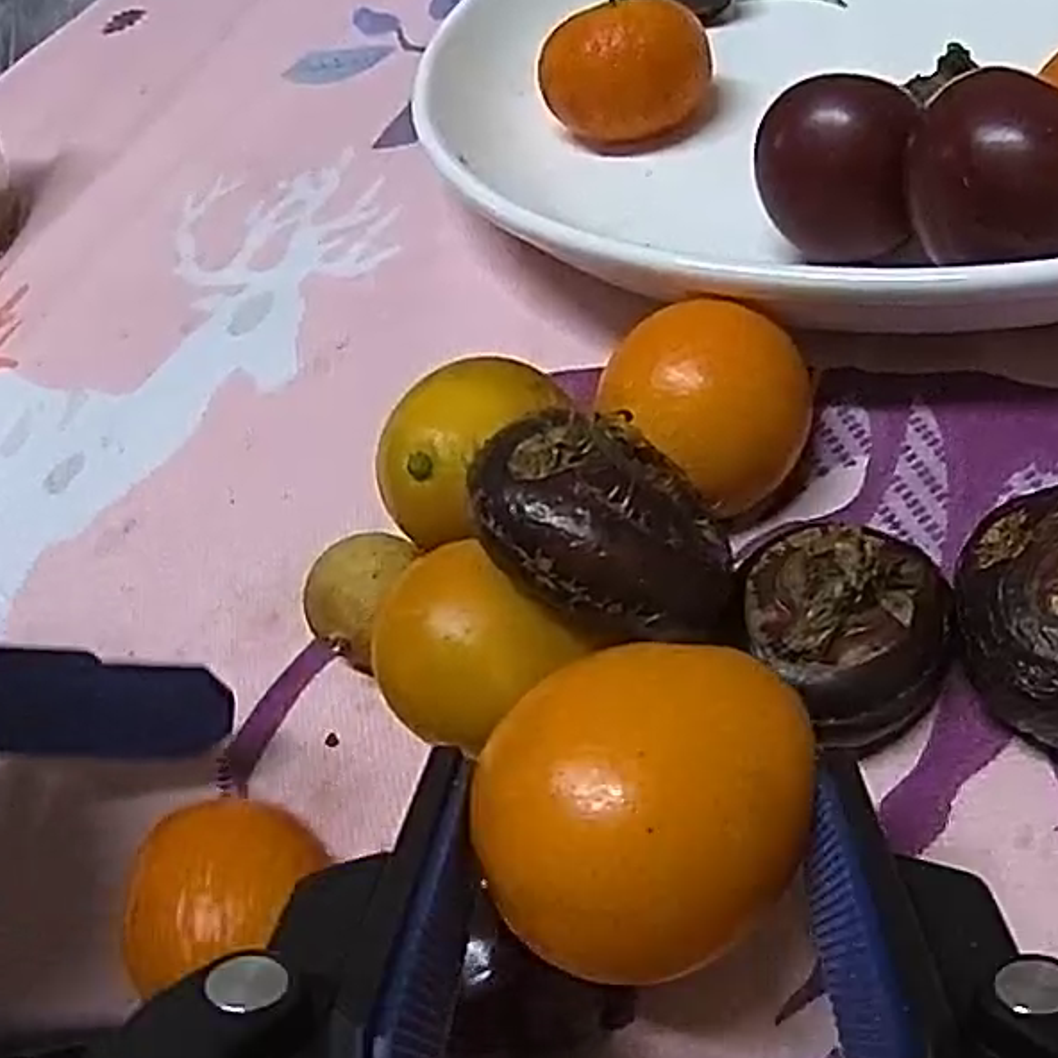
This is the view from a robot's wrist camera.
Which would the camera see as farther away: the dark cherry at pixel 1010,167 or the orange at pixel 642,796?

The dark cherry.

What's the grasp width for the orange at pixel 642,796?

Around 3.5cm.

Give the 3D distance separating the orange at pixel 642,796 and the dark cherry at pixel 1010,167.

Around 13.1cm.

